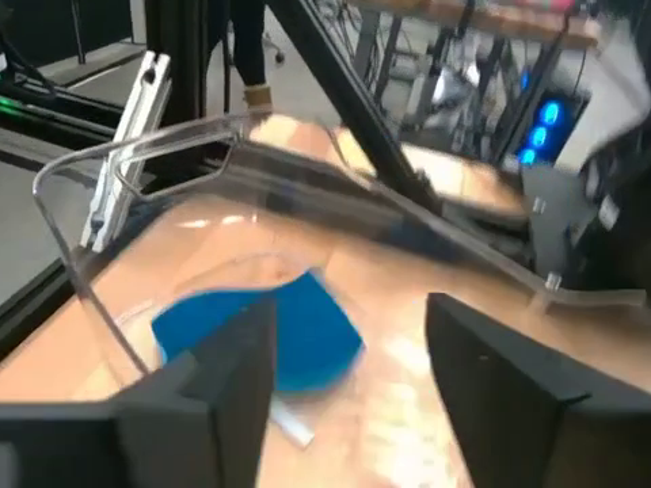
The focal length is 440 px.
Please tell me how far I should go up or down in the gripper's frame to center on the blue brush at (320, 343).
The up/down move of the end effector in its own frame that lines it up with the blue brush at (320, 343) is 9.0 cm down.
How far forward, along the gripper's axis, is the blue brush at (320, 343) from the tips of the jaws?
The gripper's remaining advance to be level with the blue brush at (320, 343) is 12.3 cm.
